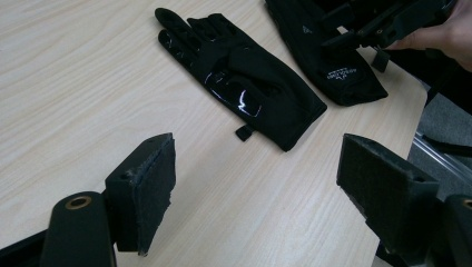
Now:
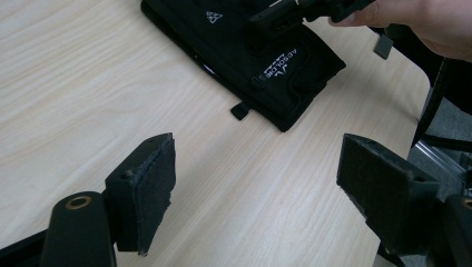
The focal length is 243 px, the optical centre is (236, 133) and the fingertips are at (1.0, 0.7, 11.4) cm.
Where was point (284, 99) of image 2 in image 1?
[286, 121]
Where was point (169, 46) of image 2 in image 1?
[180, 69]
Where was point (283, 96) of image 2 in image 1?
[285, 118]
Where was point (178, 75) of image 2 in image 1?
[189, 95]
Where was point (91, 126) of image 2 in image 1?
[115, 142]
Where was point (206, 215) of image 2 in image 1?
[215, 219]
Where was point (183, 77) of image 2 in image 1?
[193, 96]
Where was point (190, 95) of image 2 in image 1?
[200, 112]
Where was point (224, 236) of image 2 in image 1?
[231, 239]
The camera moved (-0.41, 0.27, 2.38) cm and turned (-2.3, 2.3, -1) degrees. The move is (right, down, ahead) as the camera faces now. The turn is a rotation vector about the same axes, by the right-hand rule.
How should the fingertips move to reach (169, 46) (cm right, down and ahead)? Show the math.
Same point in image 1: (180, 69)
Lens distortion: small
With the camera's turn undone = (180, 69) rotated by (2.3, -2.3, 1) degrees = (170, 57)
Disparity in y = 57 - 46 = 11 px
Pixels from centre = 57 - 133 = -76 px
Depth = (focal length * move down - pixels from centre * move ahead) / disparity = (243 * 0.27 - (-76) * 2.38) / 11 = (65.61 - (-180.88)) / 11 = 246.49 / 11 = 22.4 cm
Right of the camera = (x - centre x) * depth / focal length = (169 - 236) * 22.4 / 243 = -6.2 cm
Down from the camera = (y - centre y) * depth / focal length = (46 - 133) * 22.4 / 243 = -8.0 cm
Offset = (right, down, depth) - fingertips = (-6.2, -8.0, 22.4) - (1.0, 0.7, 11.4) = (-7.2, -8.7, 11.0) cm
If I closed now, would that point be between the fingertips? no
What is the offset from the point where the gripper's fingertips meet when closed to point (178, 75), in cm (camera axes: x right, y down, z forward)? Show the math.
Same point in image 1: (189, 95)
Lens distortion: small
With the camera's turn undone = (189, 95) rotated by (2.3, -2.3, 1) degrees = (179, 84)
Disparity in y = 84 - 75 = 9 px, too small to triangulate
Depth: about 22.4 cm
Right of the camera = (x - centre x) * depth / focal length = (178 - 236) * 22.4 / 243 = -5.3 cm
Down from the camera = (y - centre y) * depth / focal length = (75 - 133) * 22.4 / 243 = -5.3 cm
Offset = (right, down, depth) - fingertips = (-5.3, -5.3, 22.4) - (1.0, 0.7, 11.4) = (-6.3, -6.0, 11.0) cm
If I closed now, would that point be between the fingertips? no
